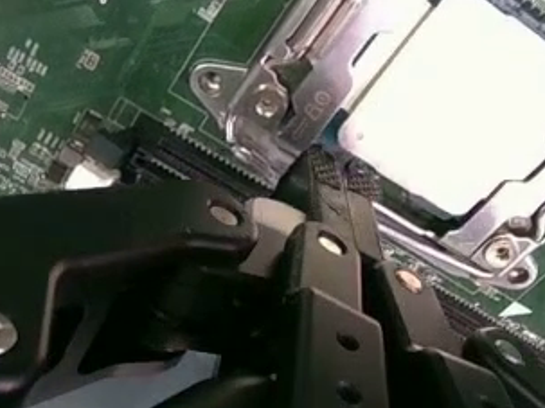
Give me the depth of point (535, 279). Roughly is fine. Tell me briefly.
Roughly 19 centimeters.
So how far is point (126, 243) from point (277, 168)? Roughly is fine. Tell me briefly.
Straight line: 8 centimeters.
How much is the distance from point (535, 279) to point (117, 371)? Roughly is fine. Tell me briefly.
Just about 12 centimeters.
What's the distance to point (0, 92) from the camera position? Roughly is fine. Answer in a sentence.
That's 17 centimeters.
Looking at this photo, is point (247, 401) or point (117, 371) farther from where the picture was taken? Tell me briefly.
Farther: point (117, 371)
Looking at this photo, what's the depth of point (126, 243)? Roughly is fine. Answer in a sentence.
It's about 9 centimeters away.
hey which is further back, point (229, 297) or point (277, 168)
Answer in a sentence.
The farther one is point (277, 168).
